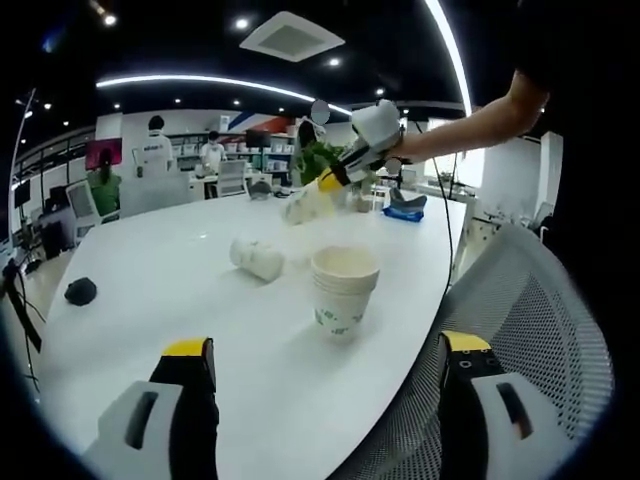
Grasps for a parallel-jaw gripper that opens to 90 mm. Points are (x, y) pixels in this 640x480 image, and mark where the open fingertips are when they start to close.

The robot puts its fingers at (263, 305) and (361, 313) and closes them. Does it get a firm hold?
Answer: No

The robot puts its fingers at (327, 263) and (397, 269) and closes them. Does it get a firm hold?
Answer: No

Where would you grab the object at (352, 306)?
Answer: [[301, 279], [384, 287]]

